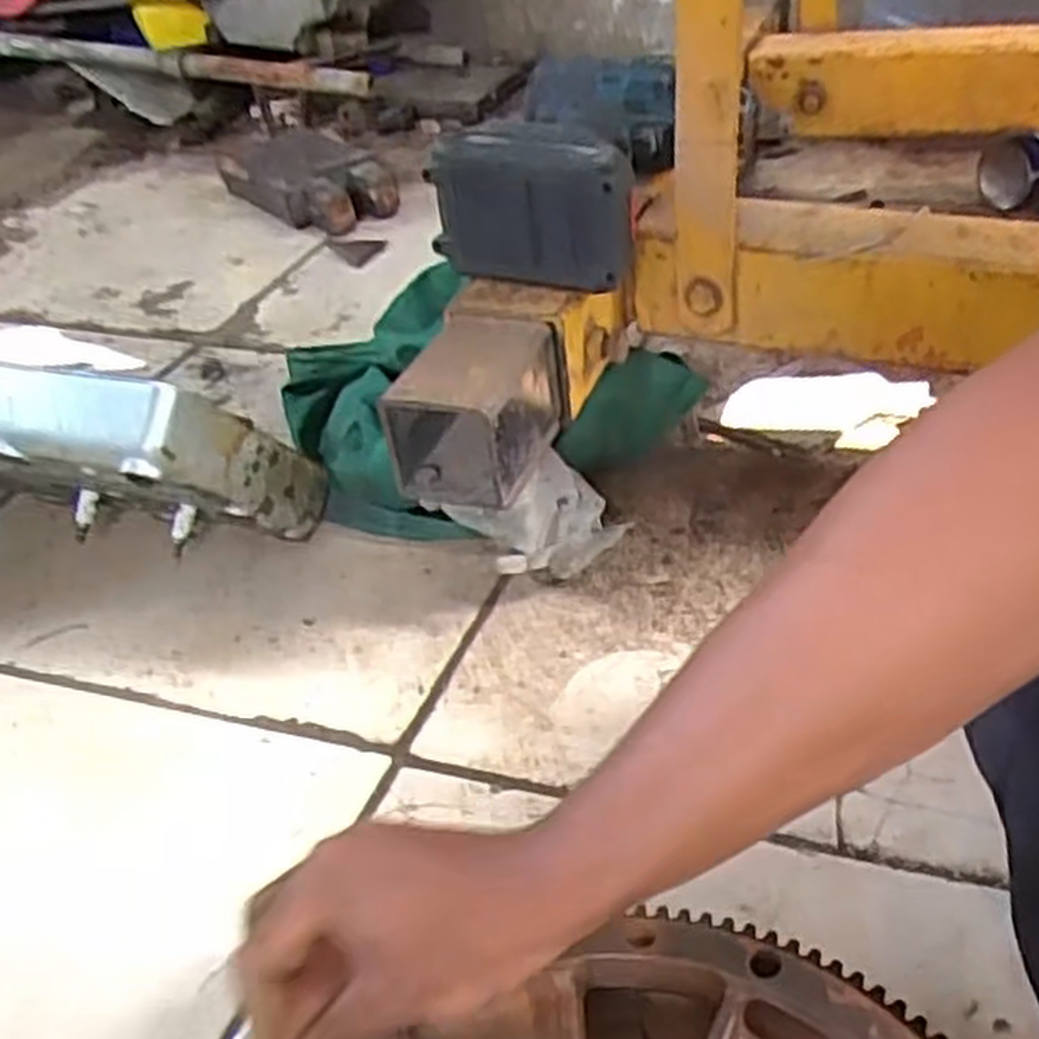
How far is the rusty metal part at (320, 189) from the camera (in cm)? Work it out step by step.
Edge pixels: (230, 146), (392, 216)
True size ≈ 19.9 cm
Size in pixels = √((392 − 230)² + (216 − 146)²) = 176 px
Focal length ≈ 1040 px
Depth = focal length × true size ÷ size in pixels = 1040 × 19.9 ÷ 176 = 117.6 cm
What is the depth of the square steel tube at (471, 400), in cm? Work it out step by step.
Edge pixels: (471, 315), (471, 507)
True size ≈ 10.7 cm
Size in pixels = 507 − 315 = 192 px
Depth = focal length × true size ÷ size in pixels = 1040 × 10.7 ÷ 192 = 58.0 cm
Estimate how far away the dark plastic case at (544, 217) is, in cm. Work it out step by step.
Edge pixels: (431, 180), (634, 180)
True size ≈ 11.6 cm
Size in pixels = 634 − 431 = 203 px
Depth = focal length × true size ÷ size in pixels = 1040 × 11.6 ÷ 203 = 59.4 cm
